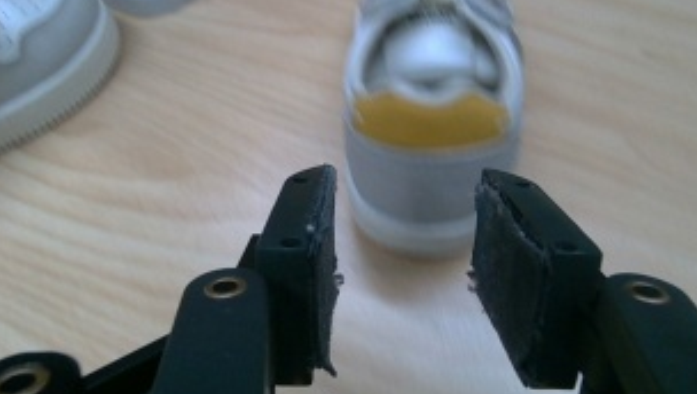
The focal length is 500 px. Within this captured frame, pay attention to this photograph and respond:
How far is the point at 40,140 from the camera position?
8.70 inches

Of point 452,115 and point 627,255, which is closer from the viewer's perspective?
point 452,115

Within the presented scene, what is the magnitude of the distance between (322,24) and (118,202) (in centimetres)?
13.3

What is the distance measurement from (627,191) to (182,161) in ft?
0.601

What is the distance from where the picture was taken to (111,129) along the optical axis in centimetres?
22.3

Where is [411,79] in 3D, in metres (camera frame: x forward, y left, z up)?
(0.148, -0.019, 0.035)

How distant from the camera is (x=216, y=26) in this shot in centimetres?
26.0

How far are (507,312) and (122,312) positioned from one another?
0.141 meters

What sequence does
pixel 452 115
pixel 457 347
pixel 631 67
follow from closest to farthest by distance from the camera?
pixel 452 115, pixel 457 347, pixel 631 67

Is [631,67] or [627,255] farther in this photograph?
[631,67]

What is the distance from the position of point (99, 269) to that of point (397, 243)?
11.0 centimetres

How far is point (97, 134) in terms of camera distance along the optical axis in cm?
22.2

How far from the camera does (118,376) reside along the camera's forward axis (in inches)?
2.54

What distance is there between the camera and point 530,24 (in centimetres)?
25.3

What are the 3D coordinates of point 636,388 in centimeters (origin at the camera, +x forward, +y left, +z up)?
(5.7, -3.4, -2.2)

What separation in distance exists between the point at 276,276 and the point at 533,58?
208 millimetres

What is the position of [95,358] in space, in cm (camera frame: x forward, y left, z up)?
(16.8, 8.4, -5.4)

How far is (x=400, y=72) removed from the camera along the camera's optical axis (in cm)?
15.0

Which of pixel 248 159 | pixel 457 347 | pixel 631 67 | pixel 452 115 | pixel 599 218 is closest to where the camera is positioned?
pixel 452 115

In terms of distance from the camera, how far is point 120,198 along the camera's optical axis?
0.665 ft

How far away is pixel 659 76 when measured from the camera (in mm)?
230

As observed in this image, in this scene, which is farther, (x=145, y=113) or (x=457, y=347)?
(x=145, y=113)

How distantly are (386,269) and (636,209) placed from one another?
4.02 inches
